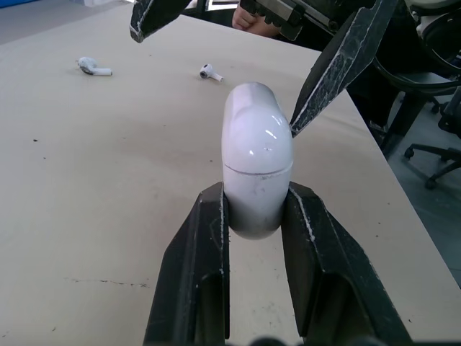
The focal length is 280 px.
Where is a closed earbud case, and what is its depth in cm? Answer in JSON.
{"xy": [256, 143], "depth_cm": 7.3}
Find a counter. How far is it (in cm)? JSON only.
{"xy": [108, 188], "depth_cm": 15.7}
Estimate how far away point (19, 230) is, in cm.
12.6
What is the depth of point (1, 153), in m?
0.160
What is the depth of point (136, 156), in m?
0.184
